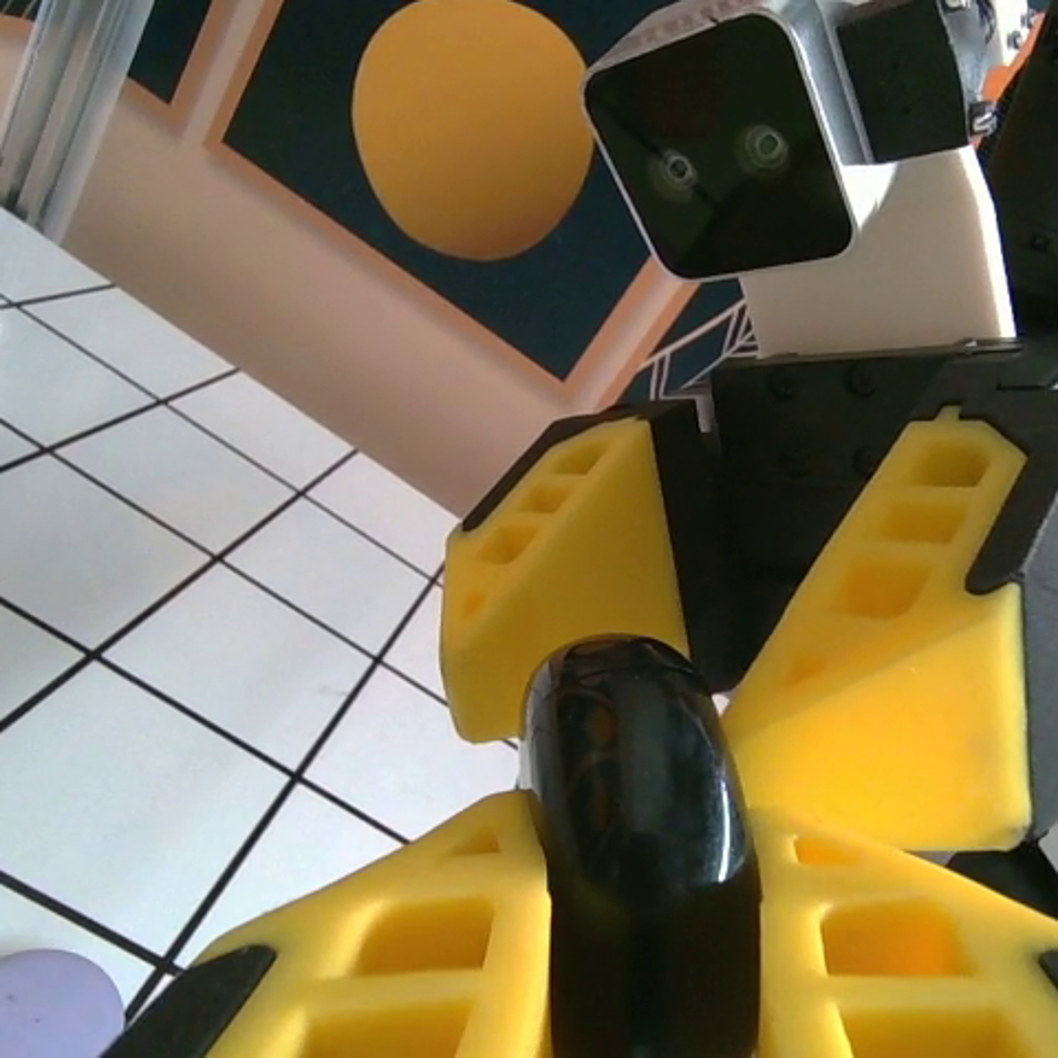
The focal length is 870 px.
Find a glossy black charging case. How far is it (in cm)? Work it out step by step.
Location: (638, 838)
Edges: (545, 859), (749, 839)
Apparent span = √((749 − 545)² + (859 − 839)²) = 205 px
Physical span ≈ 1.8 cm
Distance = focal length × physical span ÷ apparent span = 870 × 1.8 ÷ 205 = 7.6 cm
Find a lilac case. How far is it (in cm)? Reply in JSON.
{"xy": [20, 1017], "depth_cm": 24.4}
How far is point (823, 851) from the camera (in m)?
0.080
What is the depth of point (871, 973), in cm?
7.1
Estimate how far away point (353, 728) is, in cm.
43.0
